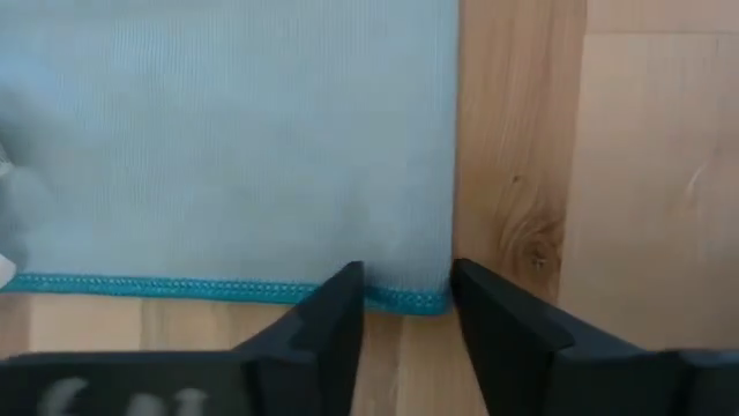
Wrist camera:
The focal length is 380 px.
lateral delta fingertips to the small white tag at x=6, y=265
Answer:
5.0 inches to the left
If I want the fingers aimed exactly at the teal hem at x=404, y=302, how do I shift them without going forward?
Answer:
0.1 inches to the left and 0.1 inches down
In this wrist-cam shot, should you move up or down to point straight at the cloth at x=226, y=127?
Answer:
up
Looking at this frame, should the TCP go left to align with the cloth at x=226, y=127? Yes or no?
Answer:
yes
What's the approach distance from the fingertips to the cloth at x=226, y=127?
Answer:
0.6 inches
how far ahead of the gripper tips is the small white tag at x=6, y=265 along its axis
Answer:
0.3 inches
